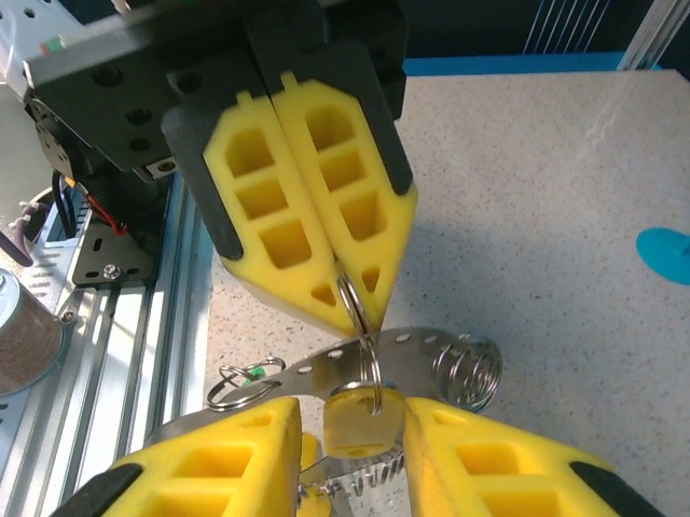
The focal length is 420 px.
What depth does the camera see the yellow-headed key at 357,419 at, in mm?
107
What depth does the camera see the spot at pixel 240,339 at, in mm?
348
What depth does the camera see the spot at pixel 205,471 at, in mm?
72
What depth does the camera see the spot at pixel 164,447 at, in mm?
69
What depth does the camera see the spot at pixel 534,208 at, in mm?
459
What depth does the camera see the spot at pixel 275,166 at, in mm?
100
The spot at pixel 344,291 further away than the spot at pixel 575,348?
no
